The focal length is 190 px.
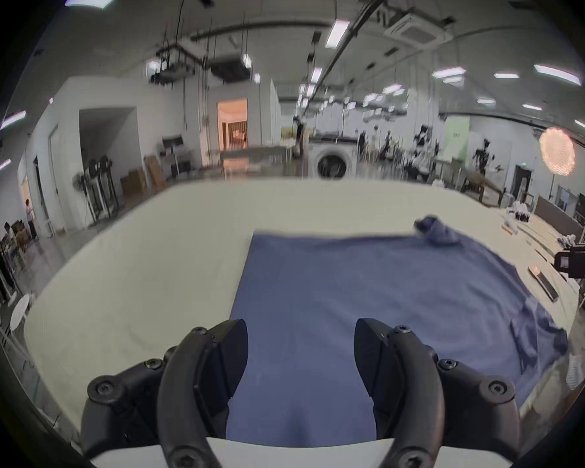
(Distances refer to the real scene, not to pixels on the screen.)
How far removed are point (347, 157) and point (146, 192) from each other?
15.371 ft

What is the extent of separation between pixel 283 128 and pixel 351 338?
8.098 m

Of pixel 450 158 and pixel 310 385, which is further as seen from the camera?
pixel 450 158

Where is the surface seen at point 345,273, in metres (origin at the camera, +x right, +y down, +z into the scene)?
(0.096, 0.072, 0.324)

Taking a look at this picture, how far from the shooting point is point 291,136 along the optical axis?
22.100ft

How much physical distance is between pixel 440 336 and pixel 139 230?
0.810 meters

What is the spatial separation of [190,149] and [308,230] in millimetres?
6716

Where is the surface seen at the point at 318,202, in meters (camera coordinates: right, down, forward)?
(0.093, -0.111, 0.650)

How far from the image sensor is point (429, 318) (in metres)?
0.220

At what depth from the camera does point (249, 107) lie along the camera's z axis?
5589 millimetres

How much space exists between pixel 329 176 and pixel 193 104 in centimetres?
589.4

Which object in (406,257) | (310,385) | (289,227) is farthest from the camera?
(289,227)

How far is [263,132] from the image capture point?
6.068m

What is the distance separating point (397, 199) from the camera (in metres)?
0.711

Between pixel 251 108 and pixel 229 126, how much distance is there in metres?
1.056

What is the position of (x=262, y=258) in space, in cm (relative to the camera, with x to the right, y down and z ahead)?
(-5.9, 4.9, 36.1)

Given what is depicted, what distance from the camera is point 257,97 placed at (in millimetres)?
5424

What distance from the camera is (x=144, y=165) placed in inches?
151.71

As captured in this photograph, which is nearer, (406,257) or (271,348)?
(271,348)

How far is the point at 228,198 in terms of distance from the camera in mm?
718

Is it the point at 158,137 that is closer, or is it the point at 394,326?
the point at 394,326

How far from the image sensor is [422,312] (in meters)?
0.233

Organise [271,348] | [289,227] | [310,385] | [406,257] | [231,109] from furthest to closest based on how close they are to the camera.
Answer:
[231,109], [289,227], [406,257], [271,348], [310,385]
